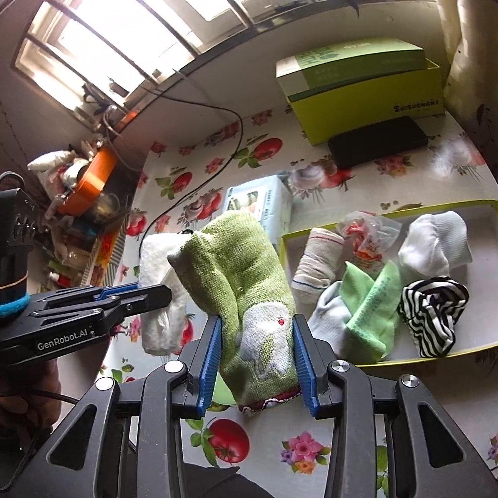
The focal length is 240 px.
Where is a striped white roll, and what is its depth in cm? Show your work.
Pixel: (313, 264)
Edge pixels: (304, 302), (330, 231)
Size in the image = sqrt((330 - 304)**2 + (302 - 231)**2) = 76 px
Actual size ~ 8.0 cm
Depth = focal length * actual size / size in the image = 240 * 8.0 / 76 = 25.3 cm
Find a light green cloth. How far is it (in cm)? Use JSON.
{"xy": [368, 307], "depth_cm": 19.5}
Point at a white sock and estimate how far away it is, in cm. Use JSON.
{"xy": [433, 245], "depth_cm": 17.8}
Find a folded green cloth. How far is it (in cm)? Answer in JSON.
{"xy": [239, 268], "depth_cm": 12.6}
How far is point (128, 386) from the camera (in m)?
0.068
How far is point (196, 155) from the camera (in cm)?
59.7
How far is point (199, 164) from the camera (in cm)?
56.4
